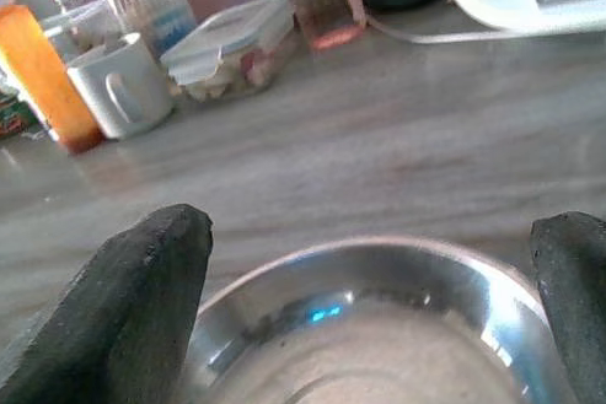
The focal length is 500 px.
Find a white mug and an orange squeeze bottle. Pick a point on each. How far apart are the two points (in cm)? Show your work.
White mug: pixel (127, 89), depth ~ 49.5 cm
Orange squeeze bottle: pixel (35, 66), depth ~ 49.8 cm
Offset across the image ~ 9.7 cm
Depth offset = 49.8 - 49.5 = 0.3 cm
Total distance = sqrt(offset across the image**2 + depth offset**2) = sqrt(9.7**2 + 0.3**2) = 9.7 cm
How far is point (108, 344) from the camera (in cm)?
6.1
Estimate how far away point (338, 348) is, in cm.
20.8
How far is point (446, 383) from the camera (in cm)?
17.9
